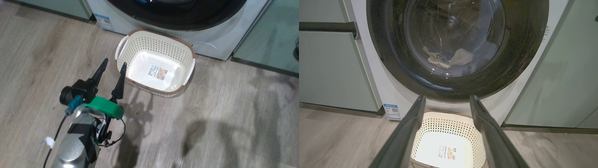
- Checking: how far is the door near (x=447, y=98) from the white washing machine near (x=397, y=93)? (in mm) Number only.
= 221
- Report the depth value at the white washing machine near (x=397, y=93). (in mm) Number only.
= 484
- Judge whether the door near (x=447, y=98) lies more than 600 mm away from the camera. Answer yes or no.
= no
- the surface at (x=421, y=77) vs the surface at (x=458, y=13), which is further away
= surface at (x=421, y=77)
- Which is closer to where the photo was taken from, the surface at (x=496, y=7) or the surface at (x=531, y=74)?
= surface at (x=496, y=7)
